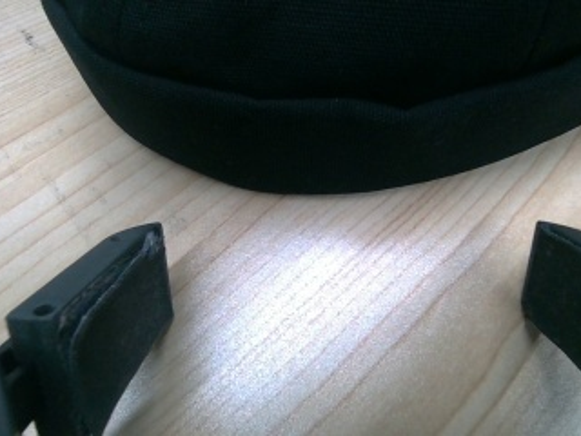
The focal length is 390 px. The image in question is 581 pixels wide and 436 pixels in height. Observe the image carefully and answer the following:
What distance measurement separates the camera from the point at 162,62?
94 mm

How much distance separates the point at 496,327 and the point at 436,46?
68 mm

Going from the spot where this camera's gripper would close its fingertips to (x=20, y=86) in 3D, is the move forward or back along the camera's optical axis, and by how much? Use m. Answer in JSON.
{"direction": "forward", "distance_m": 0.022}

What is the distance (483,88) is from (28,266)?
0.13m

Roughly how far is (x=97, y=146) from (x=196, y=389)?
0.08m

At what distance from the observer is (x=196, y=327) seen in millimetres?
97

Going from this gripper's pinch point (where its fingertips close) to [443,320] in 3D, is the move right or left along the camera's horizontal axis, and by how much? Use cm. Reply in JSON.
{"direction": "right", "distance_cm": 2.3}

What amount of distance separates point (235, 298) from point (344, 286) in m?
0.03

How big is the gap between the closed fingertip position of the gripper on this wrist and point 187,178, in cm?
4.8

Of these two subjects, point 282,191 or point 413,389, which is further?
point 282,191

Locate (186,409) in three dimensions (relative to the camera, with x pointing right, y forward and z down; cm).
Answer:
(-2.3, 8.8, 4.3)

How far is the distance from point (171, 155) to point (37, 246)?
0.141ft

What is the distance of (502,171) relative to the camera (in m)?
0.11

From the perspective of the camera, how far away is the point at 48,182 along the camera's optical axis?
117 millimetres

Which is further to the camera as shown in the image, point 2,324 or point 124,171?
point 124,171

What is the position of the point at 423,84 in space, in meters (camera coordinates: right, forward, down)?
(0.033, 0.094, -0.032)

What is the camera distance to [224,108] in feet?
0.32

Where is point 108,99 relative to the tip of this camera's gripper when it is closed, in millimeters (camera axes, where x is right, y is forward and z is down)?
(-66, 1, -40)

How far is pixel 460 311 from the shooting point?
0.308 feet

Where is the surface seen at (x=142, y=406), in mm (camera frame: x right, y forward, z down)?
(-33, 89, 42)

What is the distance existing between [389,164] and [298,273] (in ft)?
0.13

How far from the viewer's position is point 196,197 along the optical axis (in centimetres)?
11.3

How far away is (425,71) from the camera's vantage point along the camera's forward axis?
9.2cm

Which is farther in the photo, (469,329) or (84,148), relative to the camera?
(84,148)

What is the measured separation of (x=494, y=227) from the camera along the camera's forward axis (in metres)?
0.10
